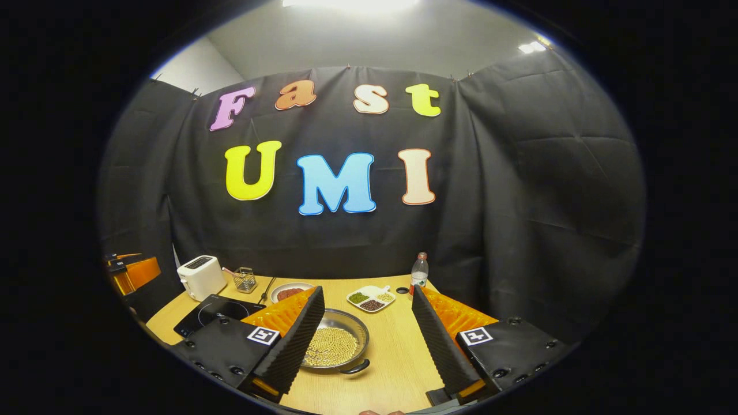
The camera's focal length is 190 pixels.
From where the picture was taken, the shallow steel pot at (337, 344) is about 15.5 inches away.
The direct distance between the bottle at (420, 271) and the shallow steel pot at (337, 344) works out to 15.7 inches.
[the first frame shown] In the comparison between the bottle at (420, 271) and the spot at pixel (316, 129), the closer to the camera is the bottle at (420, 271).
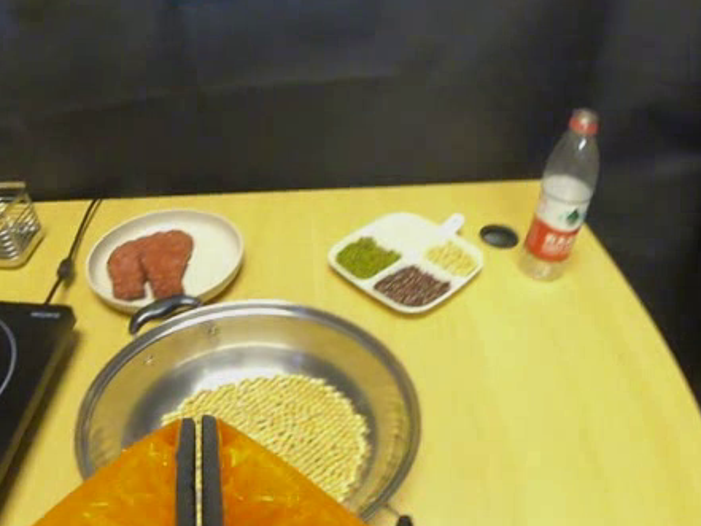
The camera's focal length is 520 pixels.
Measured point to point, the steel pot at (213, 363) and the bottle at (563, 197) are 16.7 inches apart.
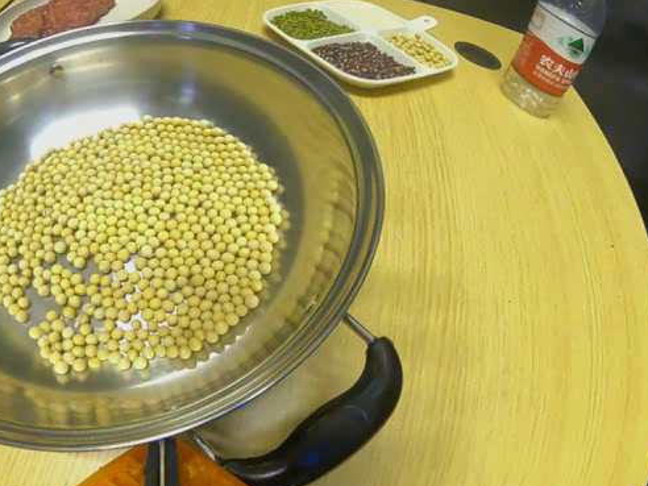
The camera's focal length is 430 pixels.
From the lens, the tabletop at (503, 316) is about 9.5 inches away.
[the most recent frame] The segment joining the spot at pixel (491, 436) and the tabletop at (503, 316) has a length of 3.1 inches.
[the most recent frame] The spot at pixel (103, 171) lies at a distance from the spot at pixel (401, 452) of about 9.5 inches.
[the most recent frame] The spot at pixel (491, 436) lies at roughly 7.9 inches from the camera.
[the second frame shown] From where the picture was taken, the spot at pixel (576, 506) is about 14.8 inches away.
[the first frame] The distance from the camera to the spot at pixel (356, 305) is 23.7 inches.
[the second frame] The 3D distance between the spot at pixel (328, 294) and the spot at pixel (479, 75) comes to 17.5 inches.
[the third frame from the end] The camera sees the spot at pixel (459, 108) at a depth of 35.7 inches.
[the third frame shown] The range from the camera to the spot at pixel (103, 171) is 8.8 inches.
